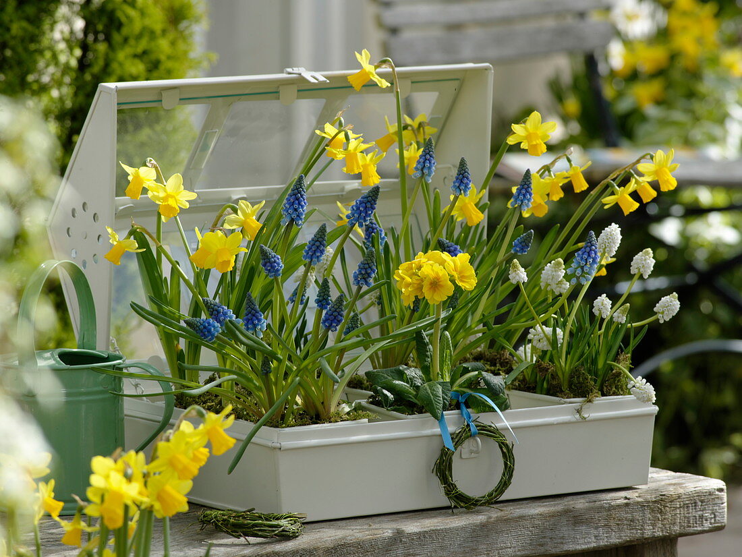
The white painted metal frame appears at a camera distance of 1.45 meters.
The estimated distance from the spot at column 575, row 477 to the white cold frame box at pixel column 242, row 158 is 0.52 meters.
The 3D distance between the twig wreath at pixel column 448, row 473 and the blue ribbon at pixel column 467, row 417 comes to 0.06 meters.
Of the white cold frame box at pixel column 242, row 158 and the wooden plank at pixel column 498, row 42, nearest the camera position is the white cold frame box.
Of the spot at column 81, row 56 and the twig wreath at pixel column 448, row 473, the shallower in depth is the twig wreath at pixel column 448, row 473.
